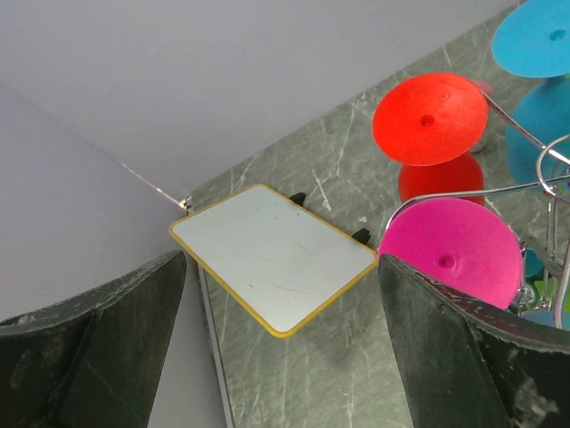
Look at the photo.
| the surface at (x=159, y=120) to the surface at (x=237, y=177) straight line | 8.0 inches |
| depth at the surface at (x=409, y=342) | 4.5 inches |
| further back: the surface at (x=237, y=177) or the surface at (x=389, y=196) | the surface at (x=237, y=177) |
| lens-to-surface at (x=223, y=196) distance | 30.1 inches |
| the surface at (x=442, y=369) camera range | 3.6 inches |
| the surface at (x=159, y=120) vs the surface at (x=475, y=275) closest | the surface at (x=475, y=275) |
